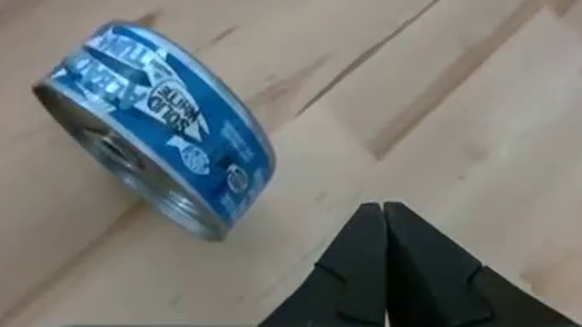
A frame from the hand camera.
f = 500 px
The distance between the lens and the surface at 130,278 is 0.218 m.
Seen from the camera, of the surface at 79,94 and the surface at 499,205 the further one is the surface at 499,205.
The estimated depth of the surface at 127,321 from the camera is 0.213 m.
